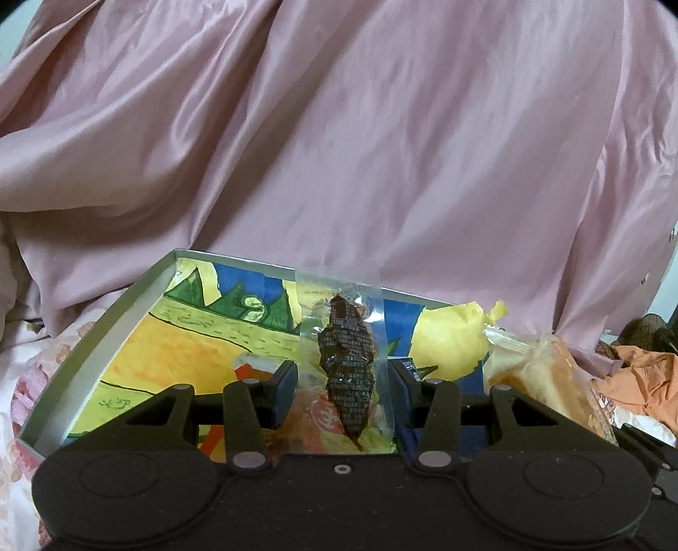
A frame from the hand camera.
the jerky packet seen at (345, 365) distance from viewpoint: 13.6 cm
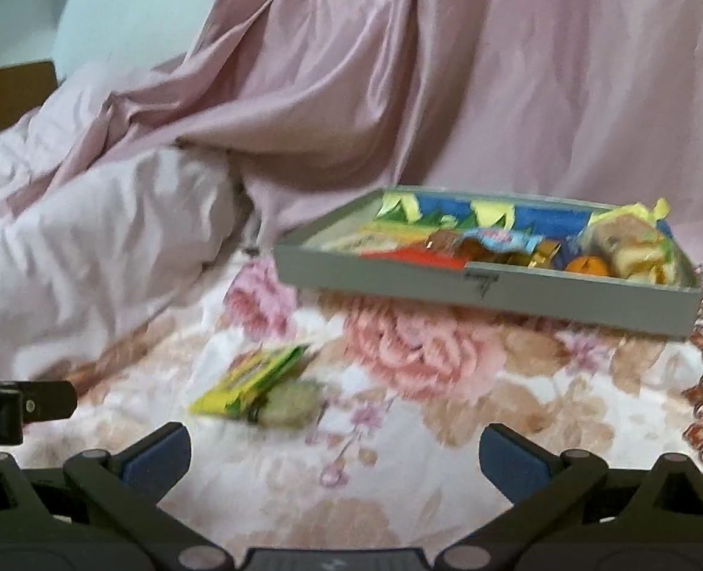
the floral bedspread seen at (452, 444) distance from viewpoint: 28.8 cm
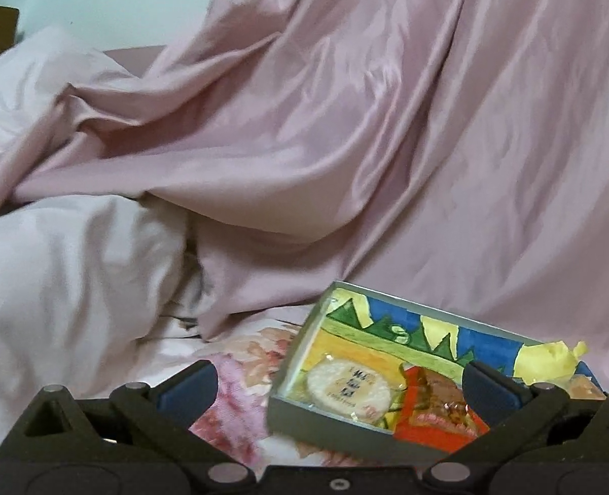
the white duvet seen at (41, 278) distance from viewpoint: 21.6 cm
